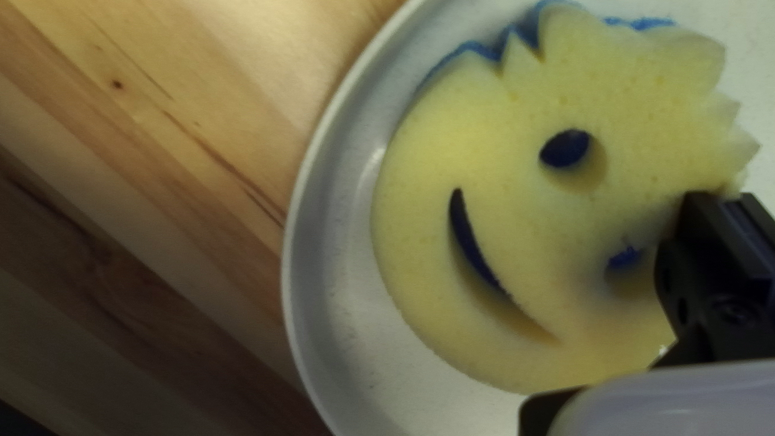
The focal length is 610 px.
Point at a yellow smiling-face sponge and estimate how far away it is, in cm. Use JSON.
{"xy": [634, 92], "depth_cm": 14.6}
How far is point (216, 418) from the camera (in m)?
0.232
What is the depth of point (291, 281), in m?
0.177
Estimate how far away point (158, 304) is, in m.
0.205
